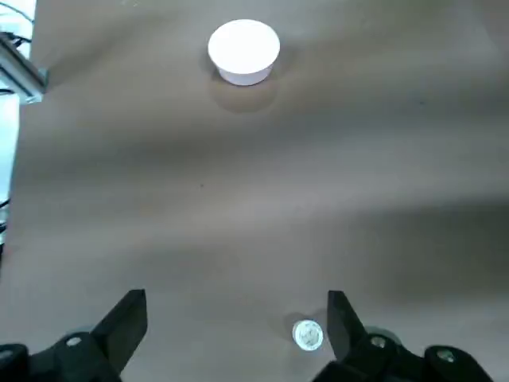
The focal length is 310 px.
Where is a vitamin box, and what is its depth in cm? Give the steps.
Position in the image: (308, 335)
Endpoints: (292, 335), (323, 335)
Span in pixels = 323 - 292 = 31 px
True span ≈ 3.7 cm
Distance = focal length * true span / span in pixels = 310 * 3.7 / 31 = 37.0 cm
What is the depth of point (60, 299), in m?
0.423
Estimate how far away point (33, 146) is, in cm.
50.5
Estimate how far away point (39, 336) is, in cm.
40.7
